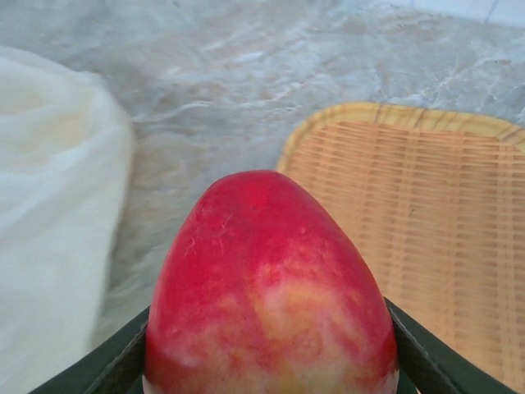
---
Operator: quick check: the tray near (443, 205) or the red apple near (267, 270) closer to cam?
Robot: Pretty sure it's the red apple.
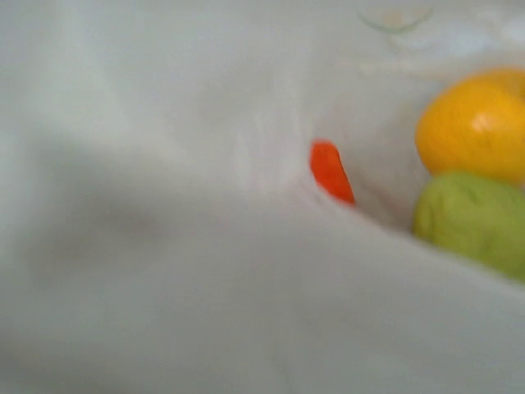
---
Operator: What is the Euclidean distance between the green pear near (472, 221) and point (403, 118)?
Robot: My estimate is 152 millimetres.
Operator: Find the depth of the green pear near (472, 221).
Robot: Maybe 149 millimetres.
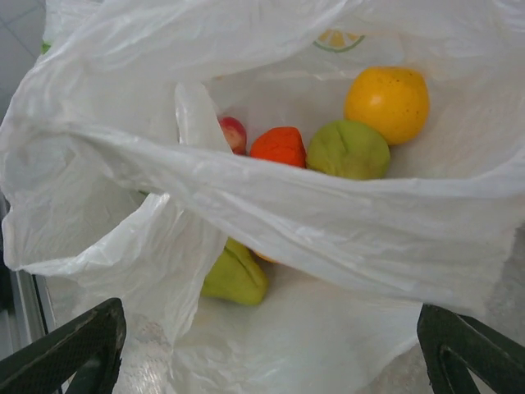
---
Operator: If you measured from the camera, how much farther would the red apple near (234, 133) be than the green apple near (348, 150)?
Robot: Close to 59 millimetres.
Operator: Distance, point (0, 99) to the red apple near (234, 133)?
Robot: Looks like 511 millimetres.
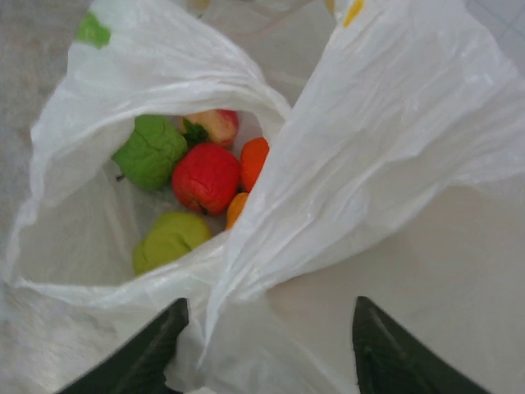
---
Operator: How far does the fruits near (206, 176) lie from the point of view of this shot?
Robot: Looks like 269 millimetres.
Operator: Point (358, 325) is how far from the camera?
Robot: Maybe 92 millimetres.
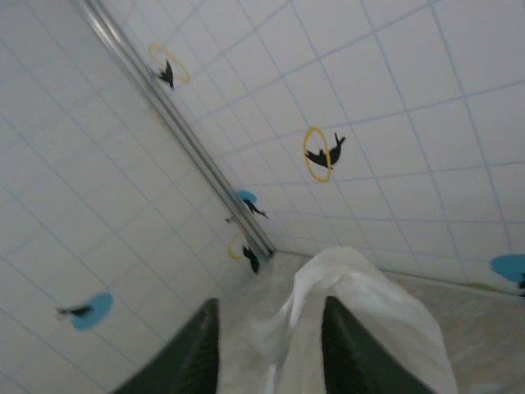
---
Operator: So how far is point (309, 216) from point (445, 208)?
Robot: It comes to 275 millimetres.
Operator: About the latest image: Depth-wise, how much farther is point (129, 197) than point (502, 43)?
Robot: Roughly 406 millimetres farther from the camera.
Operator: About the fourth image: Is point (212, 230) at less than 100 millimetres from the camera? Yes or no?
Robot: no
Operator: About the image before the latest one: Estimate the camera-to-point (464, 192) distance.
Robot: Roughly 362 millimetres.
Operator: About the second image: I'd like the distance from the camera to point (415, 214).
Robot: Approximately 181 millimetres.
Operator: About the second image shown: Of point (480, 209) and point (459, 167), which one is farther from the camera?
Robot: Point (459, 167) is the farther one.
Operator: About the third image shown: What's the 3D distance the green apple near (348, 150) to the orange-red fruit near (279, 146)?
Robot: Just about 62 millimetres.
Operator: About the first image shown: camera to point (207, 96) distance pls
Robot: About 334 millimetres from the camera.
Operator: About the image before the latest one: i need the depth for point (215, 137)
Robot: Approximately 298 millimetres.
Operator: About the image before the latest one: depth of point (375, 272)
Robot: That's 306 millimetres.
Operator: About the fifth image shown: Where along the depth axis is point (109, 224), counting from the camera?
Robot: Approximately 649 millimetres.
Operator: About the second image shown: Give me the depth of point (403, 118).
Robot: It's about 277 millimetres away.
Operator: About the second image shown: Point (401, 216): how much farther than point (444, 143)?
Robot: Around 39 millimetres deeper.
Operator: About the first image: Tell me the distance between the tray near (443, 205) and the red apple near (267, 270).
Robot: Close to 209 millimetres.
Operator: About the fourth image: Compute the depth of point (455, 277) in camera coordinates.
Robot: Roughly 313 millimetres from the viewpoint.
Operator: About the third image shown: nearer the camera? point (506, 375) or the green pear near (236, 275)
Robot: Point (506, 375) is closer to the camera.
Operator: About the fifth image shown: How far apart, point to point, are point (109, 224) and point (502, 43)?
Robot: I get 669 millimetres.
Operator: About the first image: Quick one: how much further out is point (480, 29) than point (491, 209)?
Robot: by 87 millimetres
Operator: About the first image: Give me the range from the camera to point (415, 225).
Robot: It's roughly 231 millimetres from the lens.
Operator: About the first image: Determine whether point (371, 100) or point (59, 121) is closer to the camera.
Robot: Point (59, 121) is closer to the camera.
